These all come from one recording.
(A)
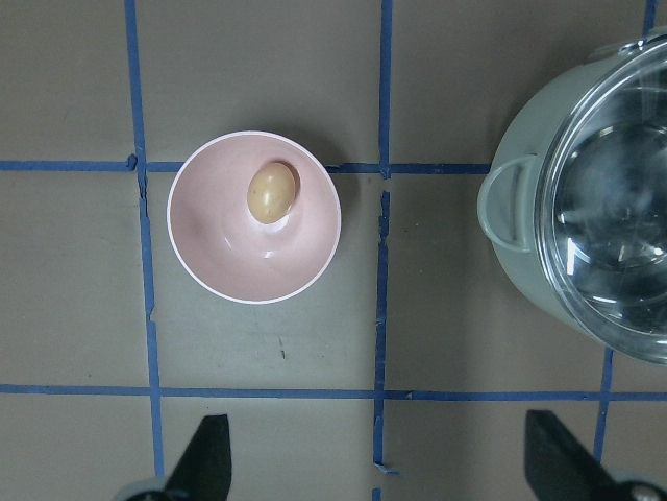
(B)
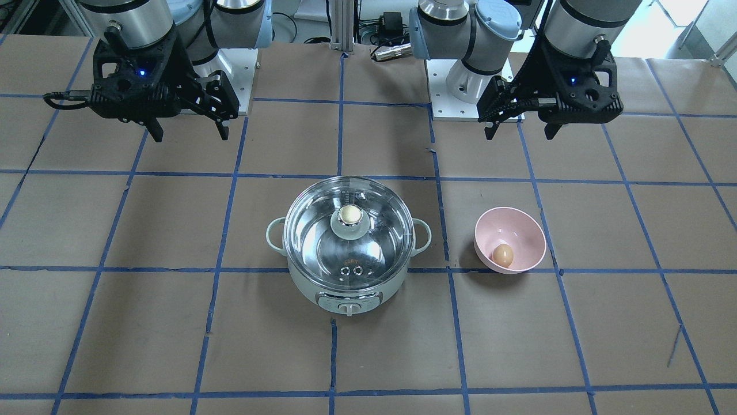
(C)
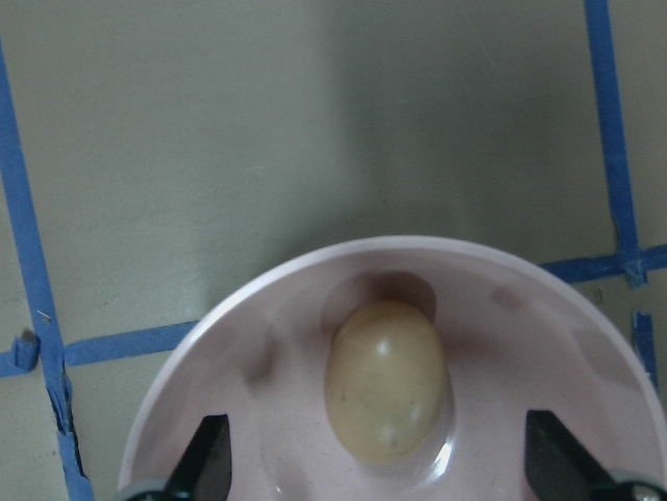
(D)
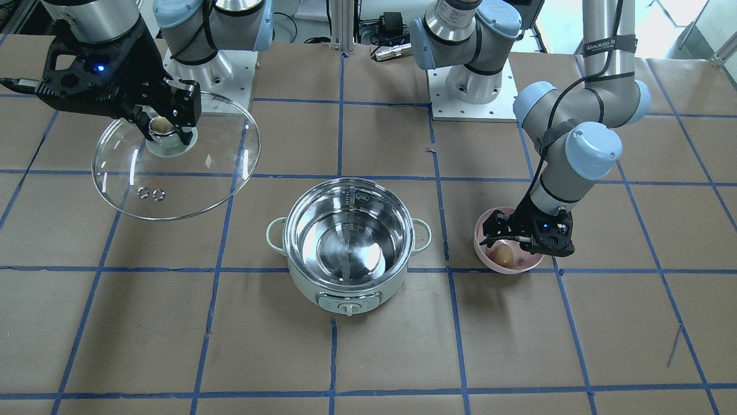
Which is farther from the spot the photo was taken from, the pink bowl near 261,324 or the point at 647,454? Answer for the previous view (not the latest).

the pink bowl near 261,324

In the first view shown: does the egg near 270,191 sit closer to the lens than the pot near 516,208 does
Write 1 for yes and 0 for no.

0

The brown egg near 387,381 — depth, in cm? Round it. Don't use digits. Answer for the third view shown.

sixteen centimetres

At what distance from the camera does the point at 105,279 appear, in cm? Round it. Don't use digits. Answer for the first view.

forty-nine centimetres

